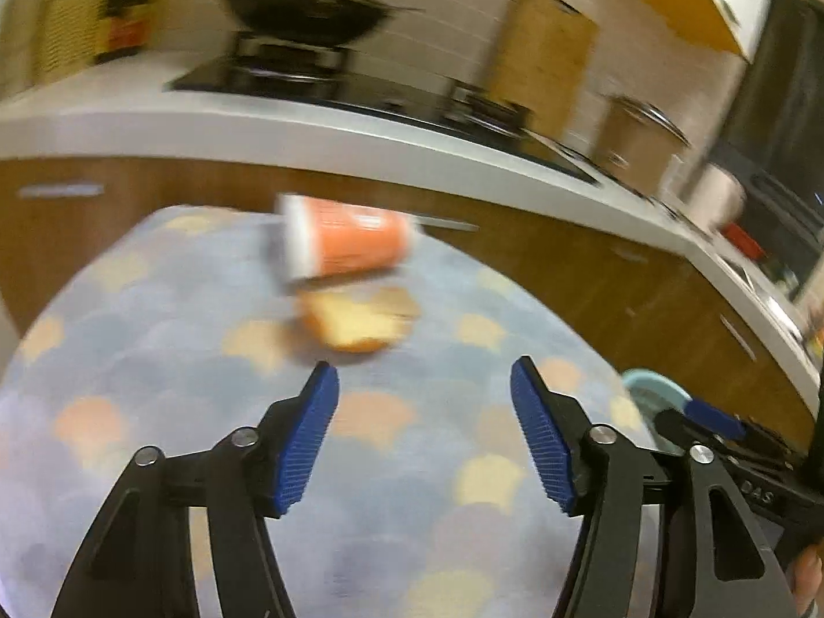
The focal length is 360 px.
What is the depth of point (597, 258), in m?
0.64
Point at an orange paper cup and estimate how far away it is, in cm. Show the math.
Pixel: (345, 243)
Edge pixels: (346, 203), (353, 276)
Size in the image = √((353 - 346)² + (276 - 203)²) = 73 px
Actual size ≈ 6.4 cm
Distance from the camera = focal length × actual size / size in the image = 360 × 6.4 / 73 = 31.6 cm
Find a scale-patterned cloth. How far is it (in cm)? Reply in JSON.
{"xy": [368, 474], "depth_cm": 19.2}
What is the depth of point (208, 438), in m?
0.17
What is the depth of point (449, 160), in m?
0.39
